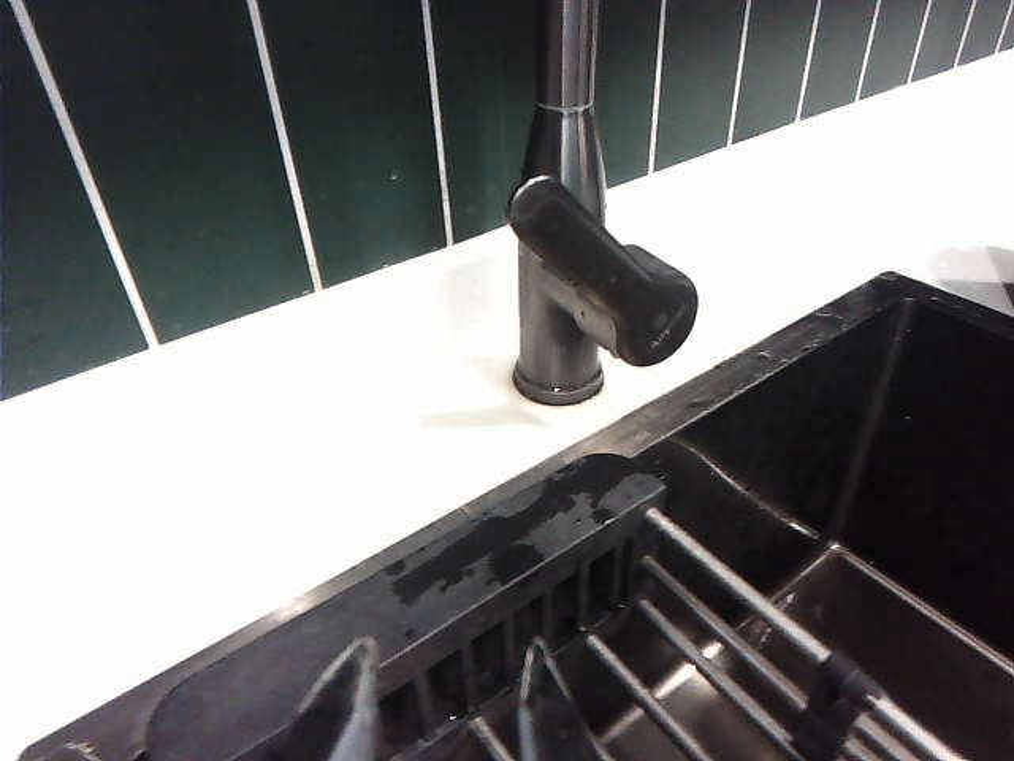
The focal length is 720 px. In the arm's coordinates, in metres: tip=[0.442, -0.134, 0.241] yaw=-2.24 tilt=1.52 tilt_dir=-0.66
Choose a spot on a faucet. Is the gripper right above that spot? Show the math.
Faucet: pixel (563, 238)
Where the gripper would land: below the picture
Gap right in the picture ~ 0.020 m
Gap up in the picture ~ 0.169 m
Picture right, in the arm's axes = (cos(yaw), sin(yaw)) = (cos(-2.24), sin(-2.24)) = (-0.620, -0.784)
Picture up, in the arm's axes = (-sin(yaw), cos(yaw)) = (0.784, -0.620)
Move = gap right * picture right + gap up * picture up = 0.020 * (-0.620, -0.784) + 0.169 * (0.784, -0.620) = (0.120, -0.120) m
New position = tip + move = (0.442, -0.134) + (0.120, -0.120) = (0.562, -0.254) m
Distance to move = sqrt(0.120**2 + (-0.120)**2) = 0.170 m
Lined up (within 0.02 m)? 0.170 >= 0.02, so no
